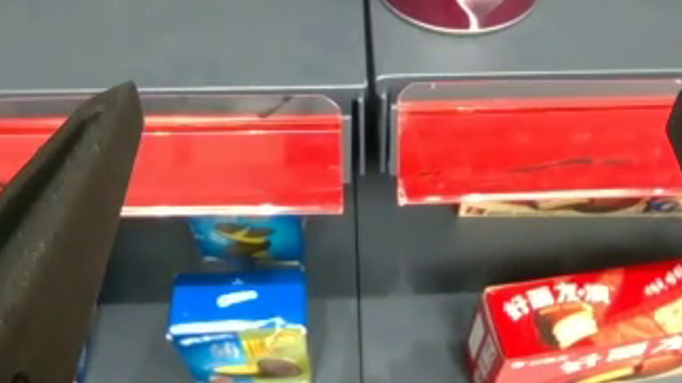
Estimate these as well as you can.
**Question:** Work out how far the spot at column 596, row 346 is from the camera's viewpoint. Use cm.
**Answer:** 50.4 cm

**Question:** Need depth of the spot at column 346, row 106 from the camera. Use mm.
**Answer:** 243 mm

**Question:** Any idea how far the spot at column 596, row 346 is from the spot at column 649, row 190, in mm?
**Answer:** 283 mm

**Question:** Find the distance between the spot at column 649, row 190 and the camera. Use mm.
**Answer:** 254 mm

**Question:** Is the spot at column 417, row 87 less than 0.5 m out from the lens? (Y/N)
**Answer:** Y

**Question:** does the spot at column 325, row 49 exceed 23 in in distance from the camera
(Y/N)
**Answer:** N

